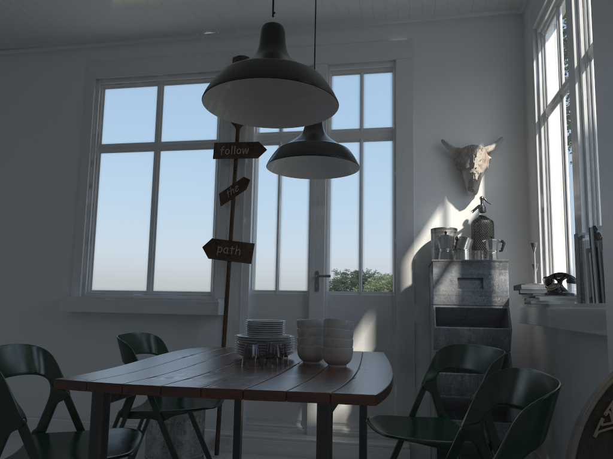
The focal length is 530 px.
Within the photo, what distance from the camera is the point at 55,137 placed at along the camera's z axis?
5113mm

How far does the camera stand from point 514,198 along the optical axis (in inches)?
168

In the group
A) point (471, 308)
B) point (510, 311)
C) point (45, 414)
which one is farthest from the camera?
point (510, 311)

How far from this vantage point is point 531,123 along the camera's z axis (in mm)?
4155

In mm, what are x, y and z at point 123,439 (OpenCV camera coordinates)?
(-818, 895, 2366)

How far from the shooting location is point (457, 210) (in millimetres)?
4337

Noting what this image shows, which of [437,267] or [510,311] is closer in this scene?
[437,267]

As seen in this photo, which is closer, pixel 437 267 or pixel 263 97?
pixel 263 97

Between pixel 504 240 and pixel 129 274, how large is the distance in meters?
3.28

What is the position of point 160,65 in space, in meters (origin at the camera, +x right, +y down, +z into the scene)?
(-1.38, -1.63, 4.99)

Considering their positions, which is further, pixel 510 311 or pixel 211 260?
pixel 211 260

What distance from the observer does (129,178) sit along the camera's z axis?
499 cm

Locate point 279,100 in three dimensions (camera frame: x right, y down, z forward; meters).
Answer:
(-0.14, -0.73, 2.79)

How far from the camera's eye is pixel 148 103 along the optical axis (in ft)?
16.6

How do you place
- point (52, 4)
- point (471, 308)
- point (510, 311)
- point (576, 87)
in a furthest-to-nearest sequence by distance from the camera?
point (52, 4) → point (510, 311) → point (471, 308) → point (576, 87)

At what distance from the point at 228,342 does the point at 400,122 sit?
238 centimetres

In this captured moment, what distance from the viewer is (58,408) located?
477cm

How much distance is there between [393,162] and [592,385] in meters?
2.37

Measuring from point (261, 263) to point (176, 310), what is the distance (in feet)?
2.71

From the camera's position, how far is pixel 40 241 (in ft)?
16.4

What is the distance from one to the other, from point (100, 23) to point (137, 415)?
11.6ft

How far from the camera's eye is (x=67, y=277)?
16.1 feet

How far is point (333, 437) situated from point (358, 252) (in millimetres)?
1518
